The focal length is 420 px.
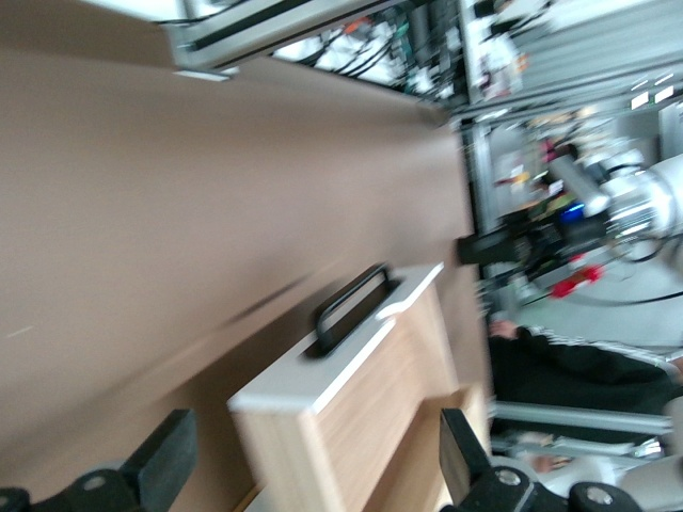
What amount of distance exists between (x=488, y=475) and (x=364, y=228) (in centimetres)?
67.6

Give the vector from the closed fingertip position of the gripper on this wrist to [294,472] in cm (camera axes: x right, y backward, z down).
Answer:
(-2.9, -15.1, 10.0)

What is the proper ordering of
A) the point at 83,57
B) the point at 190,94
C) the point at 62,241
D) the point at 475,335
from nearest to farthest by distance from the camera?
the point at 62,241
the point at 83,57
the point at 190,94
the point at 475,335

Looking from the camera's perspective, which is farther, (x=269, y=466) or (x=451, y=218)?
(x=451, y=218)

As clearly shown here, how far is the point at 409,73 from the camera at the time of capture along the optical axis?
1044mm

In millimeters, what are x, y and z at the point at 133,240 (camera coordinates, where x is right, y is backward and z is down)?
(-190, -370, -18)

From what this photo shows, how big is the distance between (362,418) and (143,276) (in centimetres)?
27.9

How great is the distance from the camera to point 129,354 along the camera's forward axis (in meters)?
0.358

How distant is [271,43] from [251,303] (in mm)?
287

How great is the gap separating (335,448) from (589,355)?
1.551 m

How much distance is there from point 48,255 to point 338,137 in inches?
19.85

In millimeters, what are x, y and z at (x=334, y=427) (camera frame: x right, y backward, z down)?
(-11, -423, 171)

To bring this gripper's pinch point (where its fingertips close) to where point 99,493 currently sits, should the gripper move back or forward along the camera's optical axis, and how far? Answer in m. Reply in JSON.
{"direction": "back", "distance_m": 0.065}

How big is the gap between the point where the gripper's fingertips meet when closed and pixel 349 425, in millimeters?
305

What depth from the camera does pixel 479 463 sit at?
11.3 cm

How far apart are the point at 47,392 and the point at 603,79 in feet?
5.096

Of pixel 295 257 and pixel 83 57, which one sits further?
pixel 295 257

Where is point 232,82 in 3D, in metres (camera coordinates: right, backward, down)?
(-0.135, -0.492, -0.213)

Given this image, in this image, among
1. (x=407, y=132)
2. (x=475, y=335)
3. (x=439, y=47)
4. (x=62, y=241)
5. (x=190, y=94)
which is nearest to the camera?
(x=62, y=241)

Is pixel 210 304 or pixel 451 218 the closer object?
pixel 210 304

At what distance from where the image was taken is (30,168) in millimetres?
304

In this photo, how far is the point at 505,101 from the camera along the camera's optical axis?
1441 mm

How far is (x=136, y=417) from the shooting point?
14.10 inches

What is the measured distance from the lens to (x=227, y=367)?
45.7 cm

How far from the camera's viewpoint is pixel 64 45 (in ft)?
1.088

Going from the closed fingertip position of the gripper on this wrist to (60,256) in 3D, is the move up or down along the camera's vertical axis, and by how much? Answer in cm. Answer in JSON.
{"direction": "up", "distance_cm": 6.5}

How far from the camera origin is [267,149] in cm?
54.2
